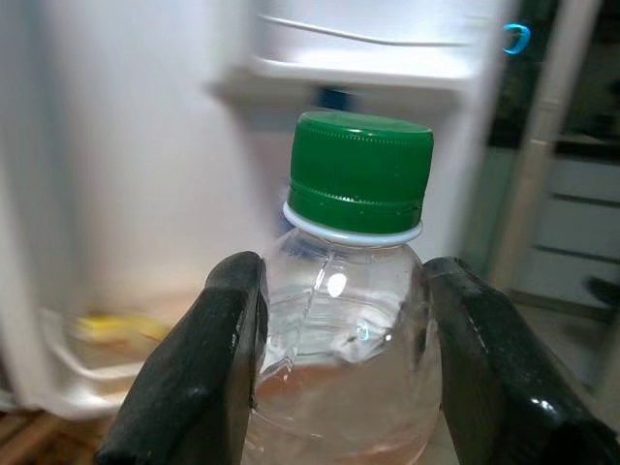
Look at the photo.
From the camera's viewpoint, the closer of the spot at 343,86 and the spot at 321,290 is the spot at 321,290.
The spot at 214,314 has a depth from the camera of 68 mm.
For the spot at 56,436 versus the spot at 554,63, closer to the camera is the spot at 56,436.
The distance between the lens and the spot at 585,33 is 1060 mm.
